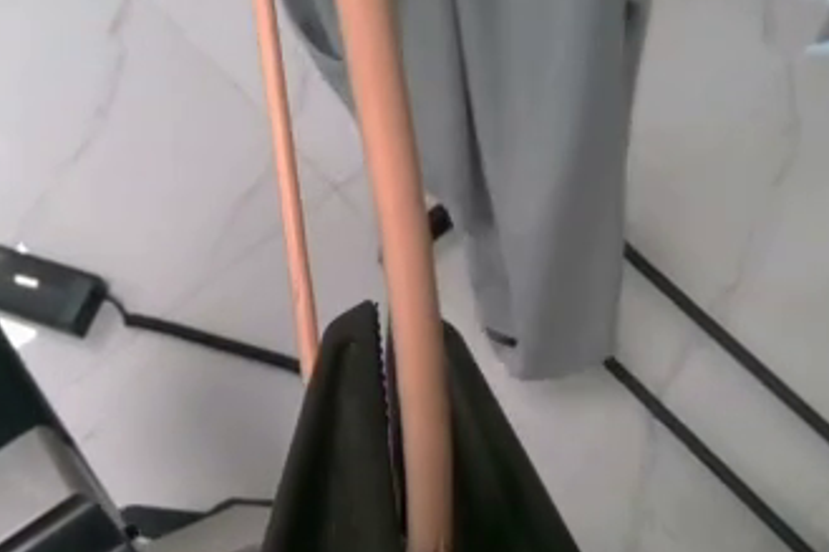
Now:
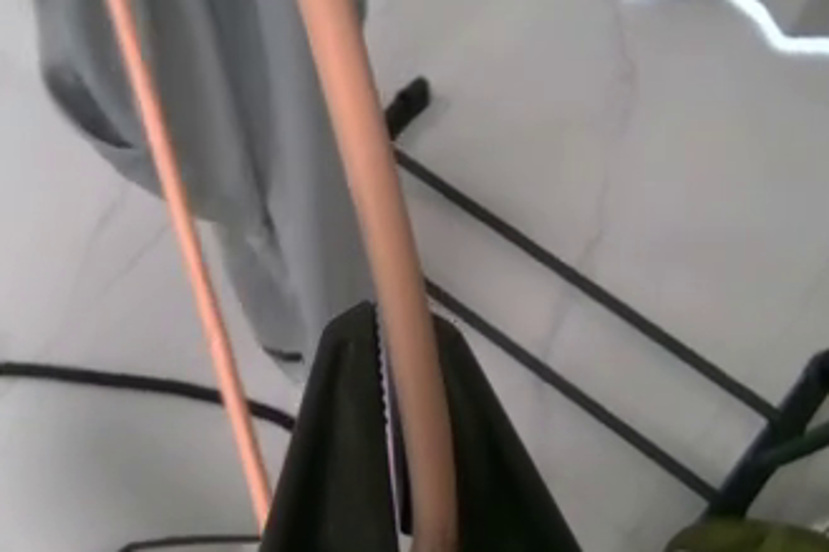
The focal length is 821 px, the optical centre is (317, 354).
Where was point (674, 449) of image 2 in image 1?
[784, 513]
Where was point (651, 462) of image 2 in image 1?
[758, 519]
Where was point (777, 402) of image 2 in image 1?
out of view
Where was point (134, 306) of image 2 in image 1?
[263, 280]
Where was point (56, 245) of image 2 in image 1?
[199, 212]
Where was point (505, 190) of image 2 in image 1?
[647, 224]
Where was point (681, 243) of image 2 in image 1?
[825, 304]
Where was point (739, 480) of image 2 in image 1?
out of view
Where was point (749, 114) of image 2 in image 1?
out of view
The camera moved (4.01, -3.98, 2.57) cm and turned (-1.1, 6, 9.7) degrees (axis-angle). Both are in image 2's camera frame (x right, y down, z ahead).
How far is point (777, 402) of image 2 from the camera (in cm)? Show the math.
In image 1: out of view, so can't triangulate
Depth ≈ 110.3 cm
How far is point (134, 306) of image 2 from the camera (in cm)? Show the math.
In image 1: (263, 280)
Lens distortion: small
Corrected for the turn = (263, 280) rotated by (1.1, -6, -9.7) degrees = (163, 281)
Disparity in x = 163 - 134 = 29 px
Pixels from centre = 163 - 317 = -154 px
Depth = (focal length * move right - pixels from centre * move ahead) / disparity = (821 * 4.01 - (-154) * 2.57) / 29 = (3292.21 - (-395.78)) / 29 = 3687.99 / 29 = 127.2 cm
